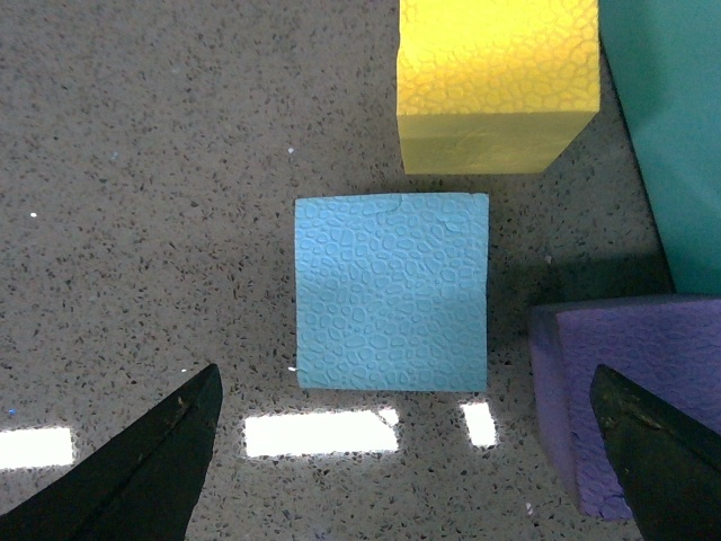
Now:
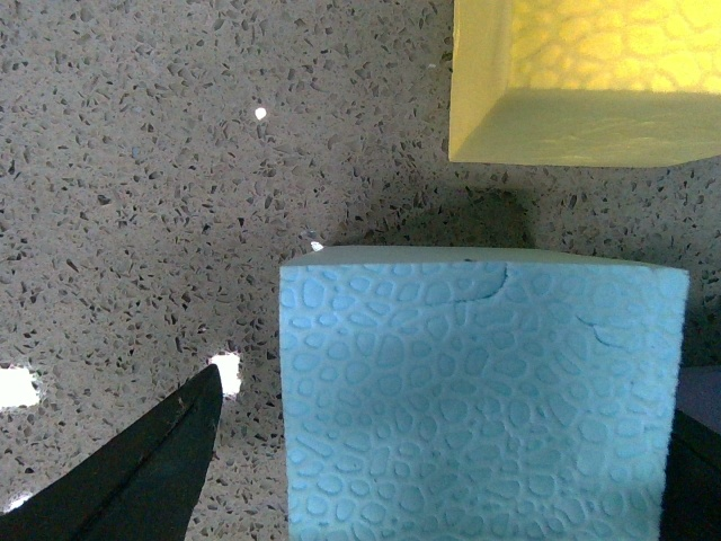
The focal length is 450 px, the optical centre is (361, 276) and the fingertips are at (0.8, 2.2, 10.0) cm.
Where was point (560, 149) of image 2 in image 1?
[461, 158]
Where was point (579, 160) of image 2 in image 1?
[483, 168]
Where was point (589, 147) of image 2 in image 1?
[476, 155]
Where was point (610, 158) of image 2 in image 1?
[497, 164]
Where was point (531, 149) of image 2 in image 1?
[444, 159]
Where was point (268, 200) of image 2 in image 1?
[294, 200]
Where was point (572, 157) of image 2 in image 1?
[476, 165]
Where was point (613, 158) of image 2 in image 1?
[499, 164]
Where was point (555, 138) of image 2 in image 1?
[449, 148]
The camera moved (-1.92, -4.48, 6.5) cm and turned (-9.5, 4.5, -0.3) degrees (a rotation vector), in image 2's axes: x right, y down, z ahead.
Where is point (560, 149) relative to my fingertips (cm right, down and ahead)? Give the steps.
Same point in image 1: (461, 158)
Lens distortion: small
Corrected for the turn = (461, 158) rotated by (9.5, -4.5, 0.3) degrees = (430, 77)
Disparity in x = 430 - 560 = -130 px
Pixels from centre = 430 - 361 = 69 px
Depth = (focal length * move right - pixels from centre * move ahead) / disparity = (450 * (-1.92) - 69 * 6.5) / (-130) = (-864 - 448.5) / (-130) = -1312.5 / (-130) = 10.1 cm
Right of the camera = (x - centre x) * depth / focal length = (560 - 361) * 10.1 / 450 = 4.5 cm
Down from the camera = (y - centre y) * depth / focal length = (149 - 276) * 10.1 / 450 = -2.9 cm
Offset = (right, down, depth) - fingertips = (4.5, -2.9, 10.1) - (0.8, 2.2, 10.0) = (3.7, -5.1, 0.1) cm
Between the fingers? no
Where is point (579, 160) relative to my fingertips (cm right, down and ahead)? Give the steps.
Same point in image 1: (483, 168)
Lens distortion: small
Corrected for the turn = (483, 168) rotated by (9.5, -4.5, 0.3) degrees = (452, 88)
Disparity in x = 452 - 579 = -127 px
Pixels from centre = 452 - 361 = 91 px
Depth = (focal length * move right - pixels from centre * move ahead) / disparity = (450 * (-1.92) - 91 * 6.5) / (-127) = (-864 - 591.5) / (-127) = -1455.5 / (-127) = 11.5 cm
Right of the camera = (x - centre x) * depth / focal length = (579 - 361) * 11.5 / 450 = 5.6 cm
Down from the camera = (y - centre y) * depth / focal length = (160 - 276) * 11.5 / 450 = -3.0 cm
Offset = (right, down, depth) - fingertips = (5.6, -3.0, 11.5) - (0.8, 2.2, 10.0) = (4.8, -5.2, 1.5) cm
Between the fingers? no
